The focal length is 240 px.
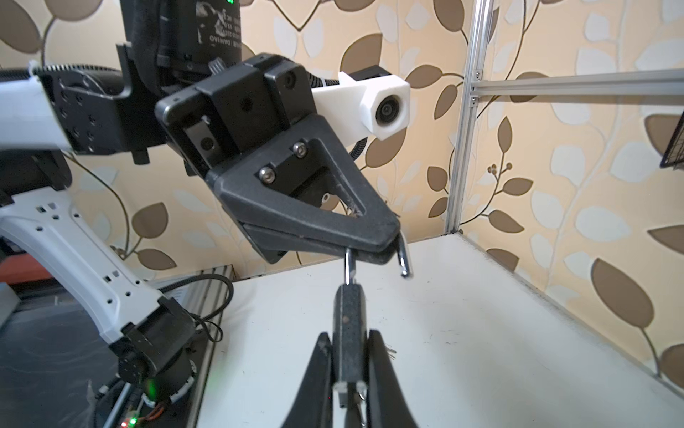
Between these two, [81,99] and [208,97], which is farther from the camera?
[81,99]

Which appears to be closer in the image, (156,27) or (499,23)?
(156,27)

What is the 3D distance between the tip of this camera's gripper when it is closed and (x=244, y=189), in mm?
76

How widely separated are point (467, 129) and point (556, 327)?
0.512m

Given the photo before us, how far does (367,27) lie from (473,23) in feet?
0.978

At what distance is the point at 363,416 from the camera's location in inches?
2.87

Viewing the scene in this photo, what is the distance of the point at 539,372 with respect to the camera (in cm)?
40.4

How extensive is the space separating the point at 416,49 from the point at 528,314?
0.643 metres

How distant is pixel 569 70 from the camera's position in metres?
0.474

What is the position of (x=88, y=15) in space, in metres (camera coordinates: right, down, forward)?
(-0.481, -0.329, 0.438)

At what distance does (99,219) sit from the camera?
55.6 centimetres

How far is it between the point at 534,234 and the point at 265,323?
657 mm

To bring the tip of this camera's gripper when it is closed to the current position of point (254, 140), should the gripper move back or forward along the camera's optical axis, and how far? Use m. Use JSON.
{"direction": "forward", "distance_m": 0.029}

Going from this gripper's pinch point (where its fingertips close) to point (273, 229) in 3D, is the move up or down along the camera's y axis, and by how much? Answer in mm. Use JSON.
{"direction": "up", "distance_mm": 40}

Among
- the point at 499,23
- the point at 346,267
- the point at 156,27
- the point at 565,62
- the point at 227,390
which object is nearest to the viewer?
the point at 346,267

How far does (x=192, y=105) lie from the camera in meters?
0.104

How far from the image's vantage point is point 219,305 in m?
0.553

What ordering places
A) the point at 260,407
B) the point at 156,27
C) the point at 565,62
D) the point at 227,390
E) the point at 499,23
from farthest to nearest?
the point at 499,23 > the point at 565,62 > the point at 227,390 > the point at 260,407 > the point at 156,27

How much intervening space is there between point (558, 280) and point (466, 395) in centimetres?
35.7

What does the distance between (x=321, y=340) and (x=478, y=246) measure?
78.0 centimetres

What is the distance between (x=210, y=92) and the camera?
0.336 ft

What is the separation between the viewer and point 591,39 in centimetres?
43.4

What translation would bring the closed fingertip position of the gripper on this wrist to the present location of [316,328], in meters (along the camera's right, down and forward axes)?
(-0.069, 0.182, 0.400)

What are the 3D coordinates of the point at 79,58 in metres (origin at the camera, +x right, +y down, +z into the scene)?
(-0.516, -0.266, 0.454)

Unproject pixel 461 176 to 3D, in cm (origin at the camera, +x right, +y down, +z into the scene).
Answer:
(36.1, -9.8, 78.0)

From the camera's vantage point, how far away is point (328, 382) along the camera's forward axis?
0.225 feet

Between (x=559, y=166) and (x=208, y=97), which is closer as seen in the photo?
(x=208, y=97)
